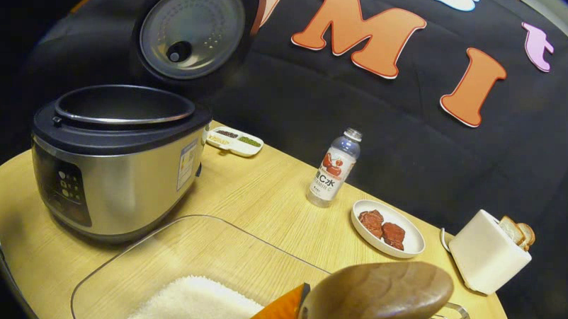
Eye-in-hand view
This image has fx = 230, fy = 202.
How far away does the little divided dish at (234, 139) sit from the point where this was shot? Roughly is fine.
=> 662 mm.
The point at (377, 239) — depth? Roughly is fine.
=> 373 mm.
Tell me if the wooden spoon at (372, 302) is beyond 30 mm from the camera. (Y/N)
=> Y.
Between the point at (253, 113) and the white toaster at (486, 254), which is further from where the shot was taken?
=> The point at (253, 113).
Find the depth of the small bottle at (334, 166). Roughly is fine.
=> 445 mm.
